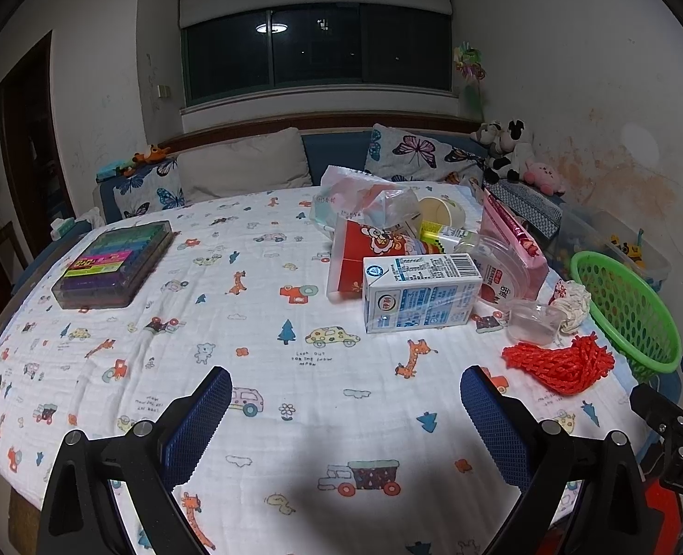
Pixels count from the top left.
If you measured from the camera, would the spot at pixel <139, 413> or the spot at pixel <372, 131> be closer?
The spot at pixel <139, 413>.

If you measured from the camera, would the spot at pixel <208, 325> or the spot at pixel <415, 400> be closer?
The spot at pixel <415, 400>.

If you measured from the camera, would the spot at pixel <382, 308> or the spot at pixel <300, 276> be closer?
The spot at pixel <382, 308>.

